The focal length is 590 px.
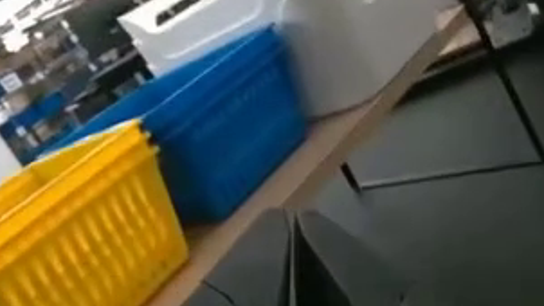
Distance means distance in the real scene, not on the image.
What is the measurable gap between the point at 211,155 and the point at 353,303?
244mm

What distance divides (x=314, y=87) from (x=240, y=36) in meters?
0.060

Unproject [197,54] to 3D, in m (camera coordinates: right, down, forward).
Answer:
(-0.055, -0.072, 0.425)

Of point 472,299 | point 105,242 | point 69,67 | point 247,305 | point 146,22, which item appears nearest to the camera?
point 247,305

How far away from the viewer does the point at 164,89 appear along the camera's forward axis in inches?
17.34

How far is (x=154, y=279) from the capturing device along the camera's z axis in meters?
0.281

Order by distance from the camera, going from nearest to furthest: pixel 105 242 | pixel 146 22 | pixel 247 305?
pixel 247 305
pixel 105 242
pixel 146 22

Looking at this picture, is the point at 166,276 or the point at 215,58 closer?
the point at 166,276

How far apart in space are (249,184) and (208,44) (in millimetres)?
131

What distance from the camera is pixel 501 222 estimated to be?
0.386 meters

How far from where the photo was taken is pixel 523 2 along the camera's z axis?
2.271ft

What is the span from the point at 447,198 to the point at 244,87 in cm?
20.0

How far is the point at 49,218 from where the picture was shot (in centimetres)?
24.0

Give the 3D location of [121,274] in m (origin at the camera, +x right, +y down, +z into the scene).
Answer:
(-0.069, 0.056, 0.266)

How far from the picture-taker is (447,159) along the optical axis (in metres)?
0.493

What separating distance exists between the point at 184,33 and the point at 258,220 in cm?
34.7

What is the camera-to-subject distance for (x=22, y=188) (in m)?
0.373

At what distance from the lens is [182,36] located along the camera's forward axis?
0.427 m

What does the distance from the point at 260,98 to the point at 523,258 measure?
178 mm

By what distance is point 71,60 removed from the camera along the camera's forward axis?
4440 mm

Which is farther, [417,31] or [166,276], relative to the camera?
[417,31]

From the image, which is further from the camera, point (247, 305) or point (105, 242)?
point (105, 242)

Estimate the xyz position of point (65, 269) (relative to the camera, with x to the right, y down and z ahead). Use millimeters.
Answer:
(-88, 49, 245)
